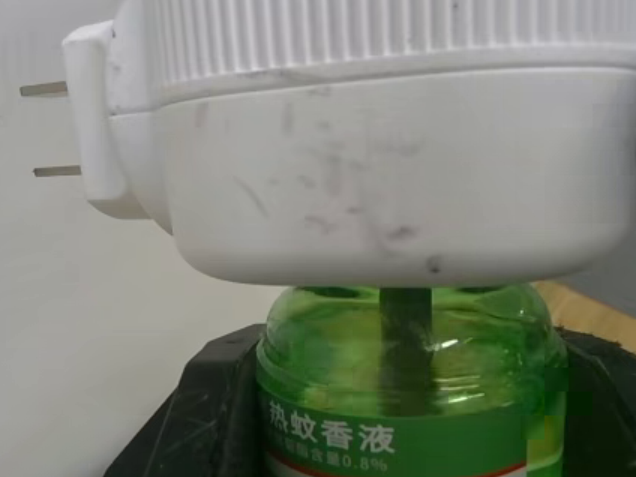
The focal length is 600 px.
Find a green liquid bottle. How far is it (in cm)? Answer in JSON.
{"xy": [413, 455], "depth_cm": 6.6}
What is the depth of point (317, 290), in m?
0.069
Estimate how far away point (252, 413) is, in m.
0.077
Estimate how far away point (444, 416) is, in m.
0.065
